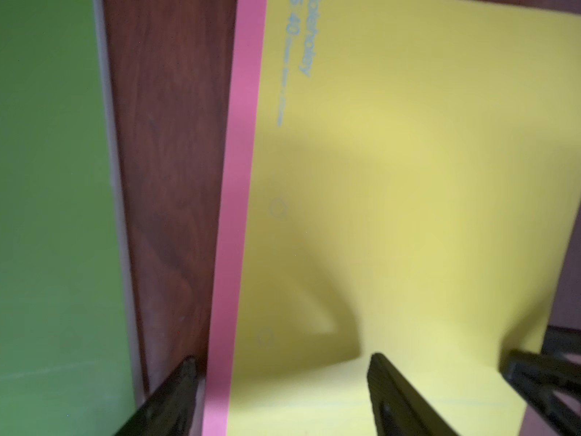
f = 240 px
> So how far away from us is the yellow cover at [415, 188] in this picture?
9.7cm
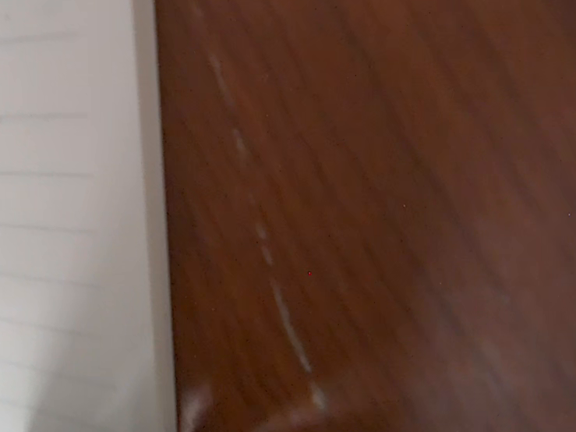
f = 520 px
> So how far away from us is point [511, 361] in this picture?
8.8cm
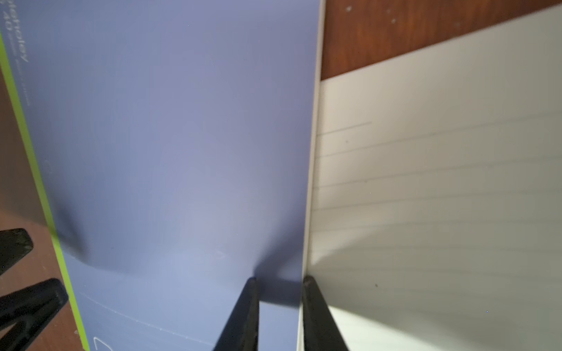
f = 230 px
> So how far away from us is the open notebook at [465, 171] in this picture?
6.6cm
